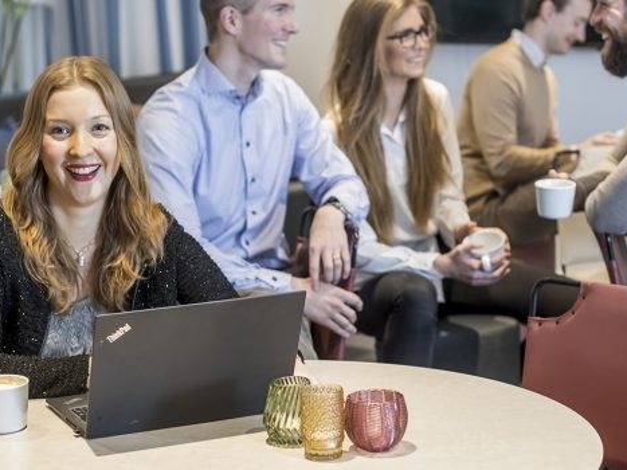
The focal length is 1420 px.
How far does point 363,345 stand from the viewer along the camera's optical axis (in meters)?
4.75

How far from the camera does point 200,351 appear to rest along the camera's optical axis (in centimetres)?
208

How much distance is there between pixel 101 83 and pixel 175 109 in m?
0.81

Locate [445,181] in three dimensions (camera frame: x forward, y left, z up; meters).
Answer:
(3.98, -0.37, 0.15)

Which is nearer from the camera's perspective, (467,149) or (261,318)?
(261,318)

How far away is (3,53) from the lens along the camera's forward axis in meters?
6.84

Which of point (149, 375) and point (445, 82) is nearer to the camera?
point (149, 375)

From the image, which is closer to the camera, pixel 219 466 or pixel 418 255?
pixel 219 466

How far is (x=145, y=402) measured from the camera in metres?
2.09

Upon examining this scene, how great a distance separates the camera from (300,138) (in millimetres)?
3617

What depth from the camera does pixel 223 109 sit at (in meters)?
3.48

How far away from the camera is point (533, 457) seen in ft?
6.52

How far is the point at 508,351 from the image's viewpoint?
4.05 m

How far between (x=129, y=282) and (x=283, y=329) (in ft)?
1.71

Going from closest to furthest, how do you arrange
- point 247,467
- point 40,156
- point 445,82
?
point 247,467
point 40,156
point 445,82

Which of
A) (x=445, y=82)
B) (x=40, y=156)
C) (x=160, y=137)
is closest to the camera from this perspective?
(x=40, y=156)

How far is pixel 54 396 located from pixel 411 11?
2.06m

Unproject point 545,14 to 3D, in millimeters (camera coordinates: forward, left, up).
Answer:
(4593, -752, 715)

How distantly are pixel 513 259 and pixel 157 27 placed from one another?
2.85 metres

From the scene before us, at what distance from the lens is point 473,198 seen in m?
4.45

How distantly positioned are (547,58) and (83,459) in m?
3.28

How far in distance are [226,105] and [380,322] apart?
0.73 m

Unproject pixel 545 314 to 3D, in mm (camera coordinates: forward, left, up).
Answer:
(3917, -641, -220)
